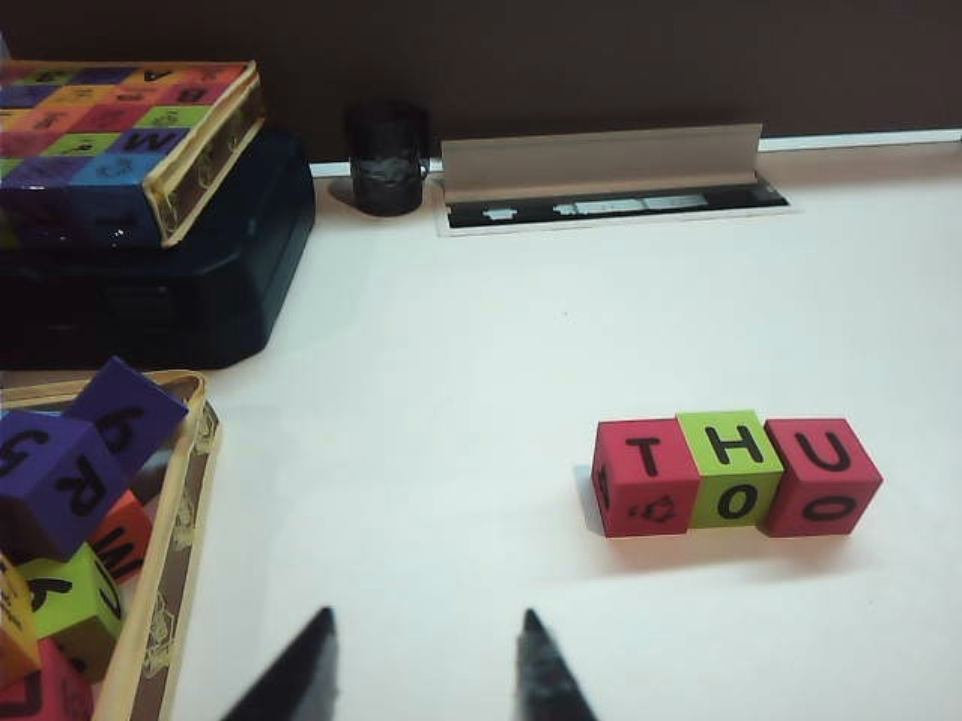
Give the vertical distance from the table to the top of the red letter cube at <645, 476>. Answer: It reaches 5.0 centimetres.
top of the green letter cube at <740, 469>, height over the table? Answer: It reaches 4.9 centimetres.
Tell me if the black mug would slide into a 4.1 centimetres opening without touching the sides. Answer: No
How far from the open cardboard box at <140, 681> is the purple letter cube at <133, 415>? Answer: 15.0 centimetres or so.
